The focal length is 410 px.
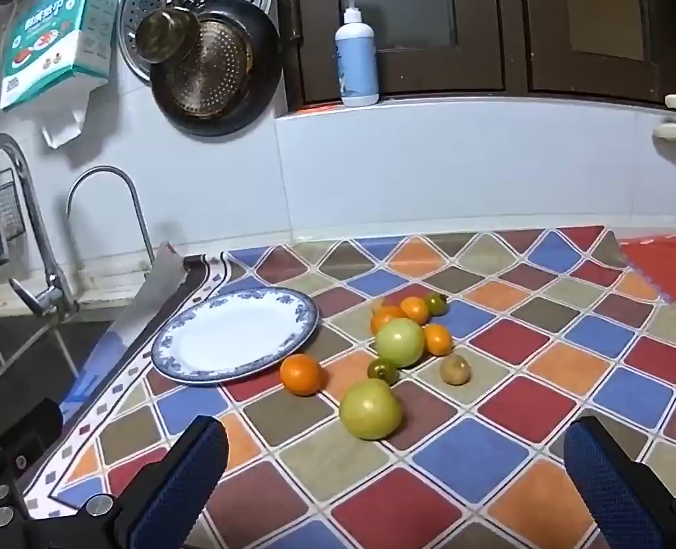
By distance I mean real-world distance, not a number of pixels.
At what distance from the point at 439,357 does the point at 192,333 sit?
322mm

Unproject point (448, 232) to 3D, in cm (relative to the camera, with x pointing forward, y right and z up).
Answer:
(61.9, 17.1, 6.6)

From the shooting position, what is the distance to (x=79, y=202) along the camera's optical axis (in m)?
0.715

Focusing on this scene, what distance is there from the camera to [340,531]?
0.789 ft

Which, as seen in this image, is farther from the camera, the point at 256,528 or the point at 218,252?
the point at 218,252

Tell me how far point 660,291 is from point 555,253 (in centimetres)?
18.0

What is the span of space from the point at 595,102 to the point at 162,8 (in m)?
0.689

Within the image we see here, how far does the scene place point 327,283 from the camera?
0.609 m

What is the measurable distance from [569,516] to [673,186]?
2.106ft

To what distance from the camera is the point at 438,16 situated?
57.0 centimetres

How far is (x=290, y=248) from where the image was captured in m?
0.665

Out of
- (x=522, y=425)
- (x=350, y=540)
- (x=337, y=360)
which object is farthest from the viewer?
(x=337, y=360)

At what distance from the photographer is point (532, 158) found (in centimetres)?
57.3

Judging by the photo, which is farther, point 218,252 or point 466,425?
point 218,252

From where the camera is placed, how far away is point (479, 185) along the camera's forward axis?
1.988 ft

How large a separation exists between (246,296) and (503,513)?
1.492 ft

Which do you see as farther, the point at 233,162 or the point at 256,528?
the point at 233,162

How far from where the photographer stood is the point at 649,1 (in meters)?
0.459

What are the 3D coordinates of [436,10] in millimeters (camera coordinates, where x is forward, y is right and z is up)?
(566, 147, 447)

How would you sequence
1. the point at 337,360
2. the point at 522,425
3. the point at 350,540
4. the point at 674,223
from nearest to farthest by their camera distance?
1. the point at 350,540
2. the point at 522,425
3. the point at 337,360
4. the point at 674,223

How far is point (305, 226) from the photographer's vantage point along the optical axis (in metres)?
0.675

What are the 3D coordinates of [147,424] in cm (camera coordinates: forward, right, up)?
(36.9, -20.1, -14.9)

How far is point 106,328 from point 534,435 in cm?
67.3
